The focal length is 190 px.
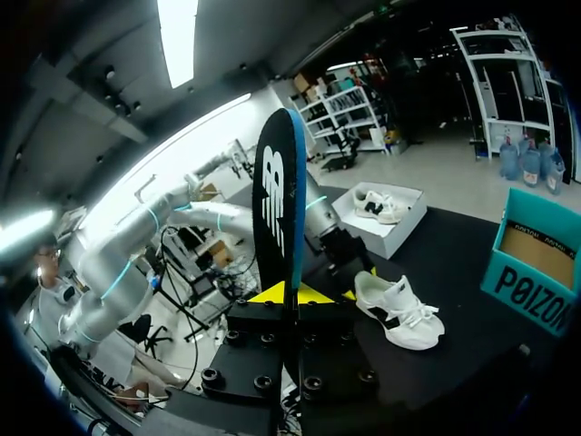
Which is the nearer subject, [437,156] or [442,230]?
[442,230]

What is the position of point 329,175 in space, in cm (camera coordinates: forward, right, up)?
(380.7, 74.9, 77.6)

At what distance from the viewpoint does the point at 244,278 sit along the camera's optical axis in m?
2.11

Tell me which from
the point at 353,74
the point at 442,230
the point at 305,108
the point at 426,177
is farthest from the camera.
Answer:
the point at 305,108

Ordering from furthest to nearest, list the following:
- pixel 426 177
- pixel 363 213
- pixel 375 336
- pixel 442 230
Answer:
pixel 426 177, pixel 363 213, pixel 442 230, pixel 375 336

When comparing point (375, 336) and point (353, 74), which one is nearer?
point (375, 336)

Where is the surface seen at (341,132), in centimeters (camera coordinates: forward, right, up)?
(413.4, 116.7, 192.3)

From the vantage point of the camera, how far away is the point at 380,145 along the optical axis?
3325 mm

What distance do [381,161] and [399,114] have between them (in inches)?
43.86

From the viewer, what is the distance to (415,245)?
1.841ft

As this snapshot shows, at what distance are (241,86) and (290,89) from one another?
4.510 feet

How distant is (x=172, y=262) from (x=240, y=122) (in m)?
3.94

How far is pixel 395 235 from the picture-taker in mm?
568

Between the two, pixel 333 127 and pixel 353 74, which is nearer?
pixel 353 74

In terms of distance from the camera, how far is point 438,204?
63.63 inches

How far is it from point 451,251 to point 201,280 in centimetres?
201.7

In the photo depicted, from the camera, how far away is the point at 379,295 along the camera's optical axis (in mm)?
426

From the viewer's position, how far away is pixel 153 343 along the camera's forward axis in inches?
63.02

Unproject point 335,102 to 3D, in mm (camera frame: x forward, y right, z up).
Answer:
(3595, 938, 2422)

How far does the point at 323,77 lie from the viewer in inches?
149.95

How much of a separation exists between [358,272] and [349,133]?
4.54 m

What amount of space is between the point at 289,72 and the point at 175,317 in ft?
19.57

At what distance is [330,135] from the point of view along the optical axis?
488.1 centimetres
